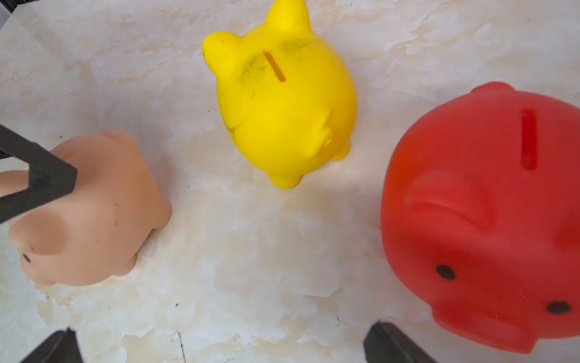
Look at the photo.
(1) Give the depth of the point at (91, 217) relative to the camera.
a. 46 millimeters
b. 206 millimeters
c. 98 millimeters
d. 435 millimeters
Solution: b
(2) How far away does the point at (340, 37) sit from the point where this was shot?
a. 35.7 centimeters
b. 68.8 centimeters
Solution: a
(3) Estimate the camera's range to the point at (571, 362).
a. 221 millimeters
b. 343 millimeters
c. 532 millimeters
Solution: a
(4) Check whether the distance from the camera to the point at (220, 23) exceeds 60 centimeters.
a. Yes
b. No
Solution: b
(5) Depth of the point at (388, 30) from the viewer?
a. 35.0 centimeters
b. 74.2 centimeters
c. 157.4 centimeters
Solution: a
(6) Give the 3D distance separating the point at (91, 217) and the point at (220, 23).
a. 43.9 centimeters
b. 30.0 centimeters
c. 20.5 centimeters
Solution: b
